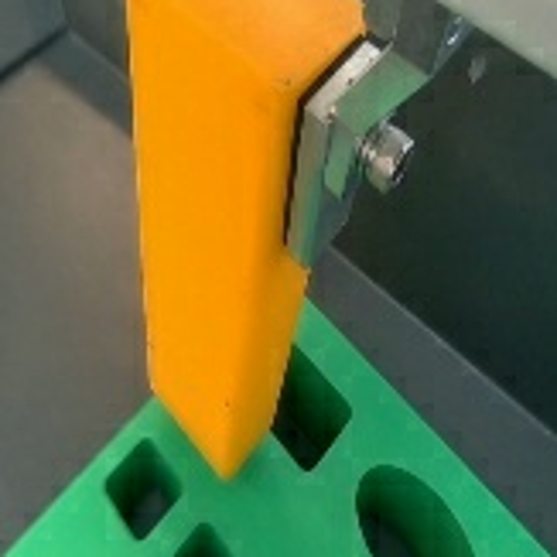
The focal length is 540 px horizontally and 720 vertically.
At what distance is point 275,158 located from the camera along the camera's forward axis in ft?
0.383

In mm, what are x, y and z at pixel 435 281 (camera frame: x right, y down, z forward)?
(93, 1, 334)

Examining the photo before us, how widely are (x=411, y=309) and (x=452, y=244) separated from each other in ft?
0.142

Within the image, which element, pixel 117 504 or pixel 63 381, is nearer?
pixel 117 504

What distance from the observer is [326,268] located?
0.357 meters

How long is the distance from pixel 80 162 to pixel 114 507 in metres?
0.209

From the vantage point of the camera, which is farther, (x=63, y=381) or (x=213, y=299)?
(x=63, y=381)

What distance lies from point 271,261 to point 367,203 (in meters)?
0.212

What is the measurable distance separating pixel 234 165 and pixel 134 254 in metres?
0.236

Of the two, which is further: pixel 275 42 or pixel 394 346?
pixel 394 346

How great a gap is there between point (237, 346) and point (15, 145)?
0.300 m

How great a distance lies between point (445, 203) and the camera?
31.6cm

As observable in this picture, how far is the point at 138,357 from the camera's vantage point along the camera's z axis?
31.0 cm

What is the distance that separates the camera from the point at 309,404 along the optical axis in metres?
0.287

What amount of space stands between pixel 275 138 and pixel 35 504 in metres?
0.225

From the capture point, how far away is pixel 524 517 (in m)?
0.299

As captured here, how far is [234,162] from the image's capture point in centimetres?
12.3

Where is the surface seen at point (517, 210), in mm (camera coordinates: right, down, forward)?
(124, -27, 297)

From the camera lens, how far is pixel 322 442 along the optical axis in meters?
0.292

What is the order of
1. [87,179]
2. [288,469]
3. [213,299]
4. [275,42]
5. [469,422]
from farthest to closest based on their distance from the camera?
[87,179]
[469,422]
[288,469]
[213,299]
[275,42]

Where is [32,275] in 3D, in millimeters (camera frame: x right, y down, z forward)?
(-158, -2, 326)

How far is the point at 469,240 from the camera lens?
315 millimetres

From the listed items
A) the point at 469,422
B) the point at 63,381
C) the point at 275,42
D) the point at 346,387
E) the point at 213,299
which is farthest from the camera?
the point at 469,422
